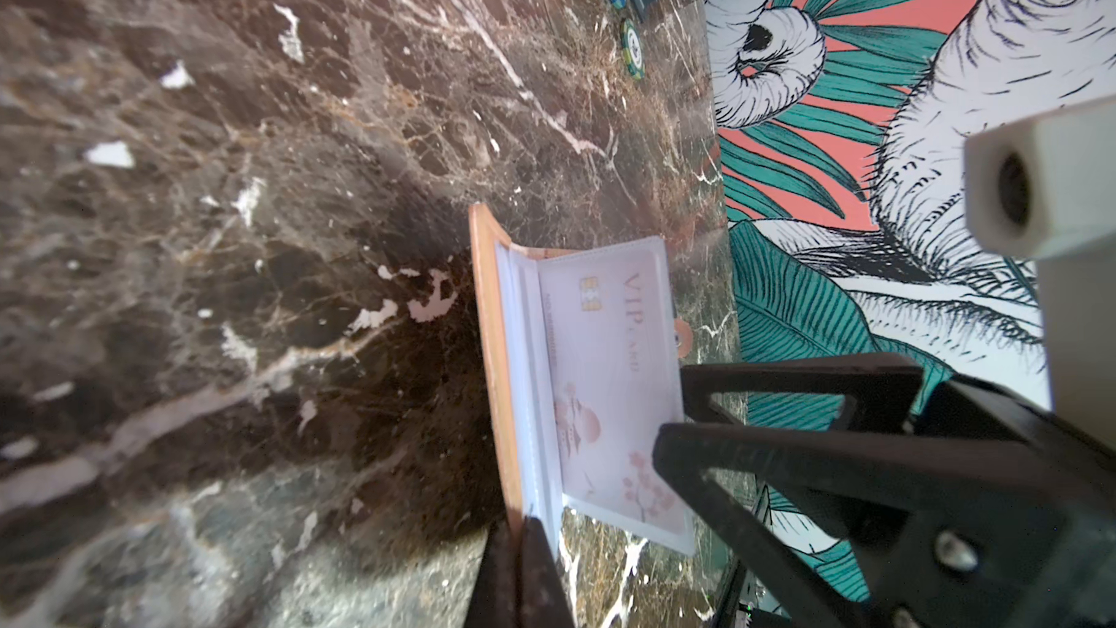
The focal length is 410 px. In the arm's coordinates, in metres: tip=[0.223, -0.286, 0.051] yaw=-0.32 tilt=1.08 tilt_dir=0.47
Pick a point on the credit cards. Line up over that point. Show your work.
Credit cards: pixel (613, 383)
Going straight down, the gripper lands at: (405, 518)
Offset right in the image ~ 0.044 m
Offset up in the image ~ 0.035 m
Image right, in the arm's axes = (cos(yaw), sin(yaw)) = (cos(-0.32), sin(-0.32)) = (0.949, -0.315)
Image up, in the arm's axes = (-sin(yaw), cos(yaw)) = (0.315, 0.949)
Move = offset right * image right + offset up * image up = 0.044 * (0.949, -0.315) + 0.035 * (0.315, 0.949) = (0.053, 0.019) m
Target = tip + move = (0.223, -0.286) + (0.053, 0.019) = (0.276, -0.267) m
Length of the move = sqrt(0.053**2 + 0.019**2) = 0.056 m
Already lined up (within 0.02 m)? 0.056 >= 0.02, so no
